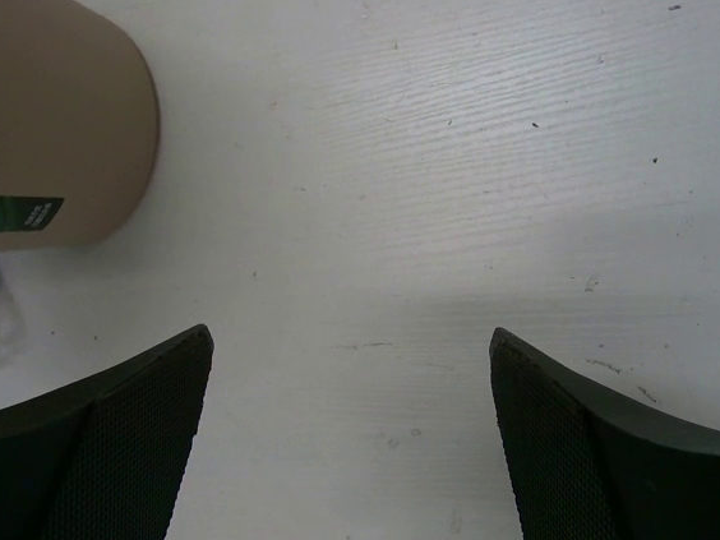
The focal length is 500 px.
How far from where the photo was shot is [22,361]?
0.389 m

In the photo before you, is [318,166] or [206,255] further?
[206,255]

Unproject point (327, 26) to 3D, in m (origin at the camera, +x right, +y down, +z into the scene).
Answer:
(-0.018, -0.133, 0.274)

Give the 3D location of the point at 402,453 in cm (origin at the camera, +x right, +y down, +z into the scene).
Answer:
(2.4, 10.2, 27.3)

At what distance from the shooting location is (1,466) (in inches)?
2.62

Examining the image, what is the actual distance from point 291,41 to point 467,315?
0.180m

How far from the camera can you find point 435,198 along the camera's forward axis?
257 millimetres

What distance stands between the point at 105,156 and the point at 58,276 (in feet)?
0.444

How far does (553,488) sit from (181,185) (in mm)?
286

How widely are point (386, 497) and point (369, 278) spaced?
0.407 ft

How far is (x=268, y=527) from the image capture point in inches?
12.24

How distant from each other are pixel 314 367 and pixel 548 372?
201mm

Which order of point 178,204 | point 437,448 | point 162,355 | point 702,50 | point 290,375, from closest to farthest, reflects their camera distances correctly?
point 162,355 → point 702,50 → point 437,448 → point 290,375 → point 178,204

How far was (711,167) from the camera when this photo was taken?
0.691 feet

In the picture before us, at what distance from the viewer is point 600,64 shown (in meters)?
0.225

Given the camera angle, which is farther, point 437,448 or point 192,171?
point 192,171

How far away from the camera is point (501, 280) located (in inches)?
9.73

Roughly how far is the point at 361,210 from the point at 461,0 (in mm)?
115

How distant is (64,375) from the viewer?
1.220 feet

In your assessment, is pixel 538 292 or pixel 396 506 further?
pixel 396 506

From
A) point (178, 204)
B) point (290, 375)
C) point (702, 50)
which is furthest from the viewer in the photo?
point (178, 204)

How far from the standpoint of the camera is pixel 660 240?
219mm

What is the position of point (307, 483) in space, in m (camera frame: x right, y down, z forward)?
(-0.032, 0.129, 0.298)
